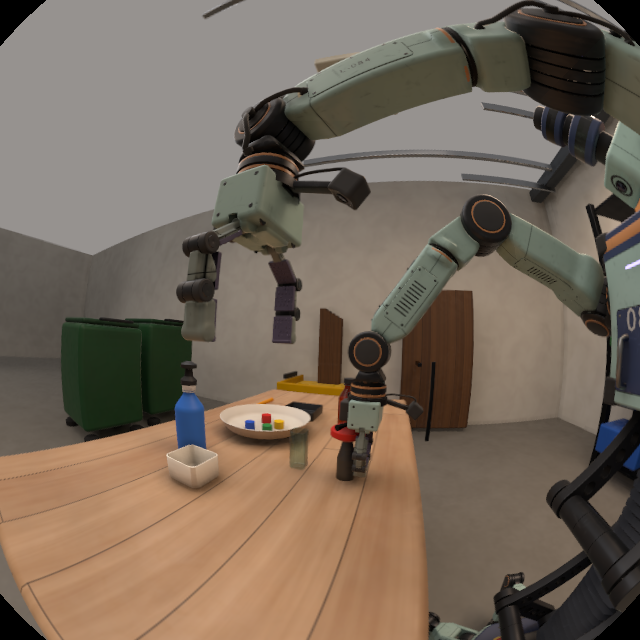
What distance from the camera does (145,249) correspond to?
4671 millimetres

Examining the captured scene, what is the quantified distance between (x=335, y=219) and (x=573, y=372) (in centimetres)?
392.4

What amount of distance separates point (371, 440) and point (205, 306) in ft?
1.394

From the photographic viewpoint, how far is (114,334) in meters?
1.719

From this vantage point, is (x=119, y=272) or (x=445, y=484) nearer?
(x=445, y=484)

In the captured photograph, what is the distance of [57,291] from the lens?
4604 millimetres

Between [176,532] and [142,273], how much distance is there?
232.98 inches

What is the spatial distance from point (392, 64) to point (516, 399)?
11.912ft

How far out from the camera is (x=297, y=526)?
27.2 cm

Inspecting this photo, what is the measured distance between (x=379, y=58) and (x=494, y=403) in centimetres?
350.2

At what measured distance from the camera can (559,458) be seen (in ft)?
4.163

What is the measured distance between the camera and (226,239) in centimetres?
16.1

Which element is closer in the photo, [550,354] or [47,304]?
[550,354]

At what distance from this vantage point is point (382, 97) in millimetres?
159

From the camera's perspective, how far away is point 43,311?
414.9 cm

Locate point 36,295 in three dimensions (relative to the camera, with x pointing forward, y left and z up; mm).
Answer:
(3886, 8018, 693)

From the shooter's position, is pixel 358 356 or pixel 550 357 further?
pixel 550 357

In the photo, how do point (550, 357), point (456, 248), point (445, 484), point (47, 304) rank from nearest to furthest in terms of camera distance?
point (456, 248) → point (445, 484) → point (550, 357) → point (47, 304)

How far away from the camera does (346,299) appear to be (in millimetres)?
3256

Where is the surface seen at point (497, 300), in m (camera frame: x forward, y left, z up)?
(2.682, -2.262, 0.248)

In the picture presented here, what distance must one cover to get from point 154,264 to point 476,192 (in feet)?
19.719

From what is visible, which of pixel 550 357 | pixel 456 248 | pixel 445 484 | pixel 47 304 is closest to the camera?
pixel 456 248

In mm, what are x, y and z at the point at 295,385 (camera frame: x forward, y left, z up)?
(2556, 253, -677)
